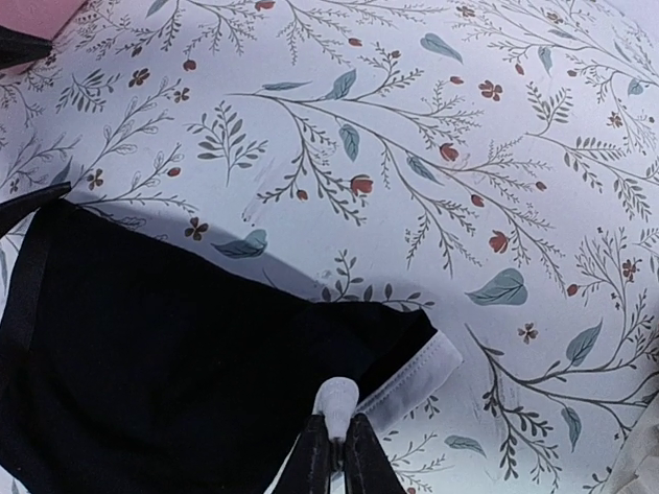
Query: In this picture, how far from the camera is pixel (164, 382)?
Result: 14.1 centimeters.
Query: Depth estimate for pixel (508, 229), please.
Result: 17.1 centimeters.
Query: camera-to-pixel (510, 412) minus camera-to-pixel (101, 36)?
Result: -7.3 centimeters.
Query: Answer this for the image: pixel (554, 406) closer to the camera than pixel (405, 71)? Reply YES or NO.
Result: YES.
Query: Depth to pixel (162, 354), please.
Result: 14.4 centimeters.
